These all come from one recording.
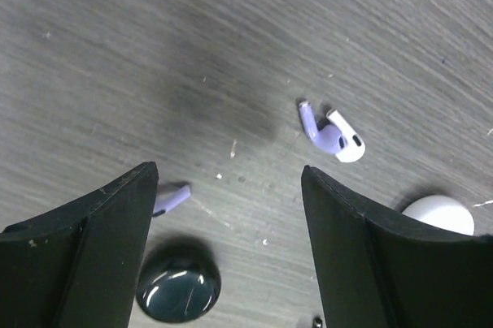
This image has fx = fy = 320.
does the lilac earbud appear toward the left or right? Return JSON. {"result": "right"}
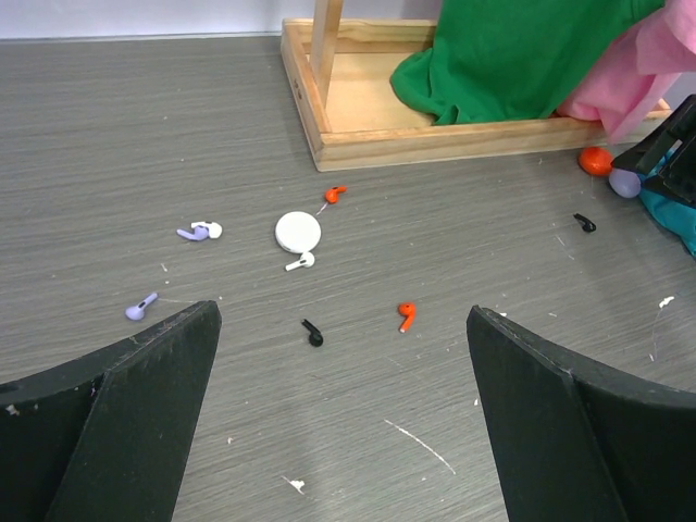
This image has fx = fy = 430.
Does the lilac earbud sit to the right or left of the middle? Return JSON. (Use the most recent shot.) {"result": "left"}
